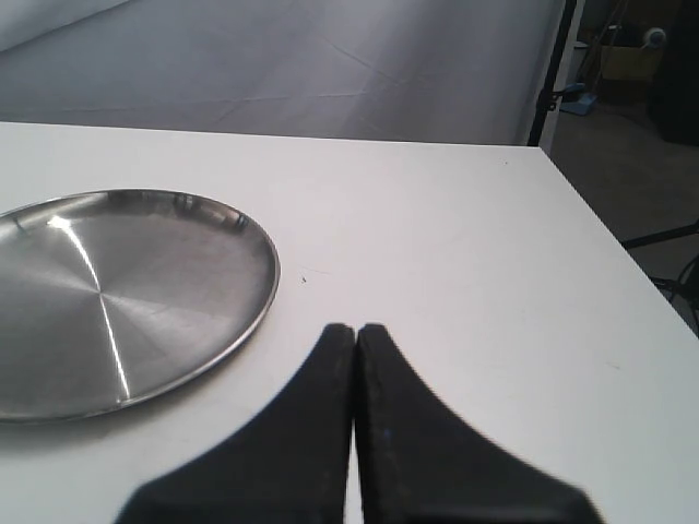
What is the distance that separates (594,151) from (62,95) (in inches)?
93.15

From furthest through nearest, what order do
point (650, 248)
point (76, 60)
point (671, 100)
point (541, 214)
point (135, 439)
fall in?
point (671, 100)
point (650, 248)
point (76, 60)
point (541, 214)
point (135, 439)

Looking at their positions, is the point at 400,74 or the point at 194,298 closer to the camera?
the point at 194,298

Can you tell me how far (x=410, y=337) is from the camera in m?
0.381

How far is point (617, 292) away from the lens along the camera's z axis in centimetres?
44.6

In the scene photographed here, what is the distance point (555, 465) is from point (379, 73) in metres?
0.794

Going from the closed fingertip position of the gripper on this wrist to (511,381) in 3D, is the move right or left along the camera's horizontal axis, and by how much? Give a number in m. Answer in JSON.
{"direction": "right", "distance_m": 0.105}

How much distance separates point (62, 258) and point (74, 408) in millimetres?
156

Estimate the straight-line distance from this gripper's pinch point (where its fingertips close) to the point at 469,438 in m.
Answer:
0.050

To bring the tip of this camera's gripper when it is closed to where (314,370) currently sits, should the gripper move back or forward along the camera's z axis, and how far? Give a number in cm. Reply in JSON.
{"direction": "back", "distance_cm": 2.8}

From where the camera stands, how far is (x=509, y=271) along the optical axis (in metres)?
0.460

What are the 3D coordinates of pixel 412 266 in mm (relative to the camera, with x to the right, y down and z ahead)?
(54, 23, 456)

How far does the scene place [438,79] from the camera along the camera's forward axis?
0.980 m

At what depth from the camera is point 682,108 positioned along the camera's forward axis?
2.707 m

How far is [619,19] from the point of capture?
3015 millimetres

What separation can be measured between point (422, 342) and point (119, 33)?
0.773 m

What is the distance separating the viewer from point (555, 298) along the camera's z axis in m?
0.433

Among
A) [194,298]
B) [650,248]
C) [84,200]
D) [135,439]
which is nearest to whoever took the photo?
[135,439]

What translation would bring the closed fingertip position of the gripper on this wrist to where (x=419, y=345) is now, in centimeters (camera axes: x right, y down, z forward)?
(4.8, 4.0, 25.5)

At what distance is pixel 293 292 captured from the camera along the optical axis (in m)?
0.416

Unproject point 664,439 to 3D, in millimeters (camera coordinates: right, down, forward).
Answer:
(189, 119, 325)

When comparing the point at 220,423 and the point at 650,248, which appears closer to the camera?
the point at 220,423

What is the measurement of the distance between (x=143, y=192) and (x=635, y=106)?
3334 millimetres

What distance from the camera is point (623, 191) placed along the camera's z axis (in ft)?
7.401

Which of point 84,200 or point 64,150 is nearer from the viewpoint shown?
point 84,200

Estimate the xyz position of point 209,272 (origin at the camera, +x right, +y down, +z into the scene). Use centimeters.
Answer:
(-10.8, 2.5, 41.9)

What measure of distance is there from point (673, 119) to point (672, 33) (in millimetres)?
421
